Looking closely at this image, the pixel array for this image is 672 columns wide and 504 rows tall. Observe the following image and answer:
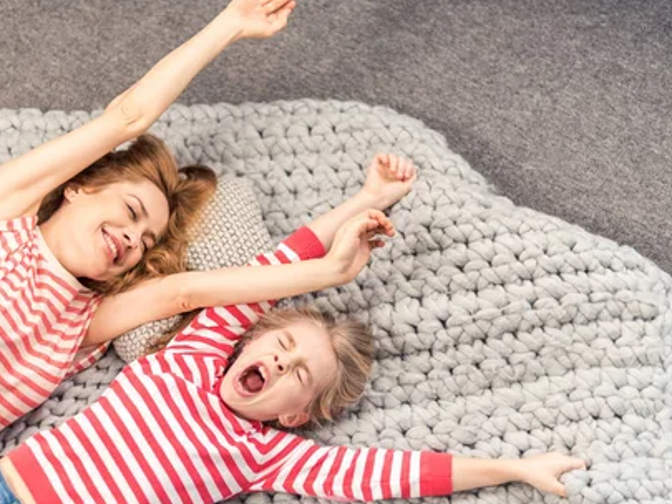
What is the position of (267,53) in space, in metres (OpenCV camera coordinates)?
(-0.12, -0.35, 1.72)

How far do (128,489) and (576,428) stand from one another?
1.92ft

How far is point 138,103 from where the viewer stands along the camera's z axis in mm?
1341

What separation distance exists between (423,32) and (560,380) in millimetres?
699

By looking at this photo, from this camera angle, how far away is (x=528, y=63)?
170cm

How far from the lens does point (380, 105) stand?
166 centimetres

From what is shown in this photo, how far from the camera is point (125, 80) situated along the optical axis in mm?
1695

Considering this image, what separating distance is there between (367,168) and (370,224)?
0.18m

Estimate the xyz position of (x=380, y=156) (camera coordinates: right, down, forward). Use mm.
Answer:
(63, -136, 1414)

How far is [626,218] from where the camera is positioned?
1567 millimetres

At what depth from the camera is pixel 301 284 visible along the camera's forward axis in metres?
1.33

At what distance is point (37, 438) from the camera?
4.14 feet

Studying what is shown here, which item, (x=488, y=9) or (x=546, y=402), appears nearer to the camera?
(x=546, y=402)

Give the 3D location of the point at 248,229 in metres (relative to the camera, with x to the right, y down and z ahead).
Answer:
(-0.13, -0.03, 1.44)

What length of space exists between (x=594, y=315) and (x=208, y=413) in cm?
54

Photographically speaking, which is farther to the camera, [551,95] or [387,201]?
[551,95]

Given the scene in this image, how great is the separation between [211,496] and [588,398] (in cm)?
51

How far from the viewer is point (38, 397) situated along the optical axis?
1342 millimetres

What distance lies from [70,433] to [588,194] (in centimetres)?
88

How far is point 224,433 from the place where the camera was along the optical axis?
129cm

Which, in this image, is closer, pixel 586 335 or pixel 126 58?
pixel 586 335
